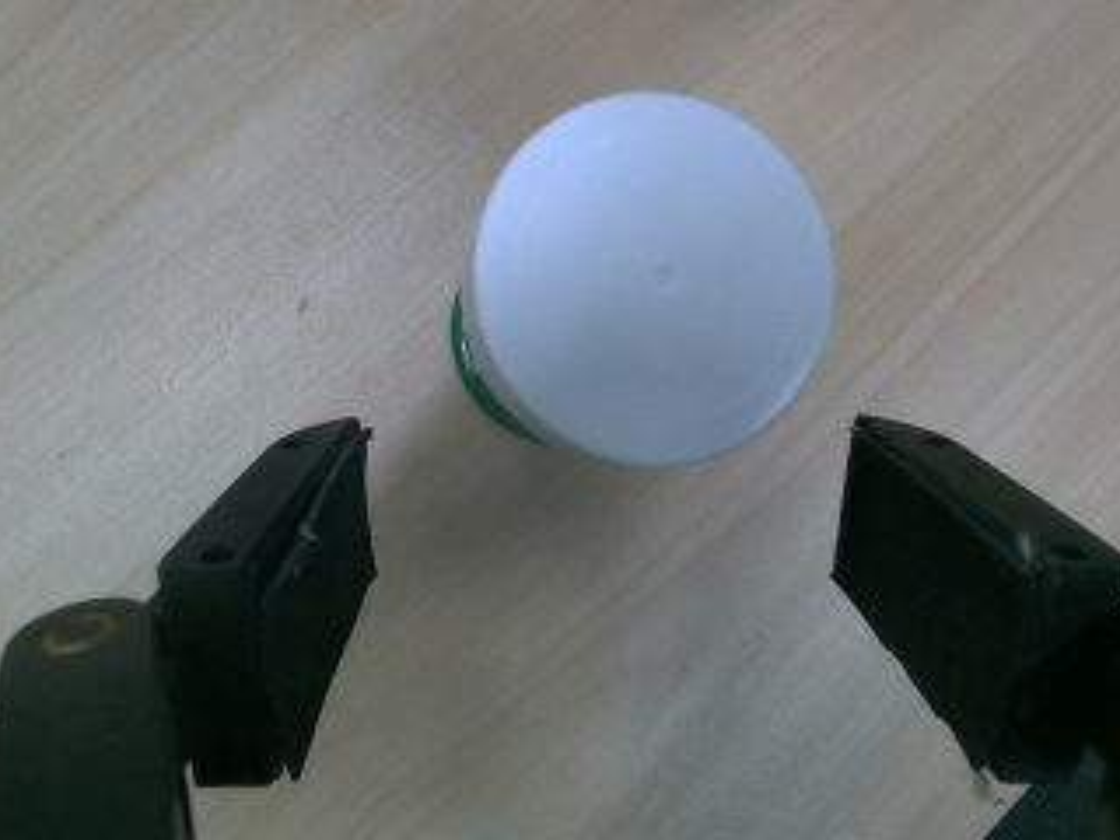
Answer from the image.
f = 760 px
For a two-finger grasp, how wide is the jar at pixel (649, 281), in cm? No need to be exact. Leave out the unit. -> 4
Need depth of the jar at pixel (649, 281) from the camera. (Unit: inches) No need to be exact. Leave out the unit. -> 3
